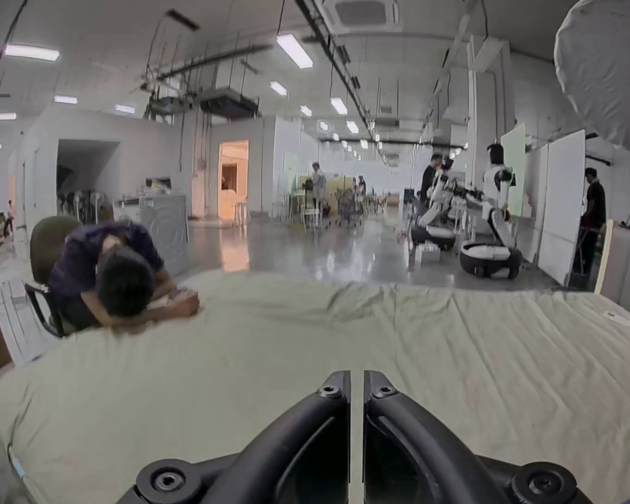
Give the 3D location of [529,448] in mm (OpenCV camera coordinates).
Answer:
(333, 325, 247)

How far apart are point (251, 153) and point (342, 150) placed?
2.537m

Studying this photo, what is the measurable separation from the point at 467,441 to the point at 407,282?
239.8 centimetres

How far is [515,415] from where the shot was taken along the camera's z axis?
32.5cm

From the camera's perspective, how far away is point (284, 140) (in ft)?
22.736

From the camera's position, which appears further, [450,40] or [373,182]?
[373,182]

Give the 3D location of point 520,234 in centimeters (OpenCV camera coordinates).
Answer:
(323.3, -30.3, 334.8)

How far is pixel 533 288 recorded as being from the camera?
2113 millimetres

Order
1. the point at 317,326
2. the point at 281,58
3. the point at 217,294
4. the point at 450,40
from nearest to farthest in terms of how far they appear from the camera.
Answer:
the point at 317,326 → the point at 217,294 → the point at 450,40 → the point at 281,58

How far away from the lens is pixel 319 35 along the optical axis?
3.511m

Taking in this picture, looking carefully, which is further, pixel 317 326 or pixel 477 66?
pixel 477 66

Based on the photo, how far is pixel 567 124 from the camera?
416.2cm

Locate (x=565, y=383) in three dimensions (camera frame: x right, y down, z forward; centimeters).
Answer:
(55.0, 30.2, 35.8)

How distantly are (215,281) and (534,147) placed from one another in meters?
4.348

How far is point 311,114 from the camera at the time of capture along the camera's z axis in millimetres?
7235

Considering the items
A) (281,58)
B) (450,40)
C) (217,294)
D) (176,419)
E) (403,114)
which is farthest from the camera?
(403,114)

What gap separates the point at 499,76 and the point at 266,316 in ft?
22.996

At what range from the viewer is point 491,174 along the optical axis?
240.3 cm

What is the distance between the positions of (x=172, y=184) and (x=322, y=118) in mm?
4694

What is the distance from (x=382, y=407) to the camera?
0.247 feet

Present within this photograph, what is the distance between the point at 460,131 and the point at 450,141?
43.8 cm

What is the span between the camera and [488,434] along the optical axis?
0.305 m

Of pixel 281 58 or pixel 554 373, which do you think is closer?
pixel 554 373
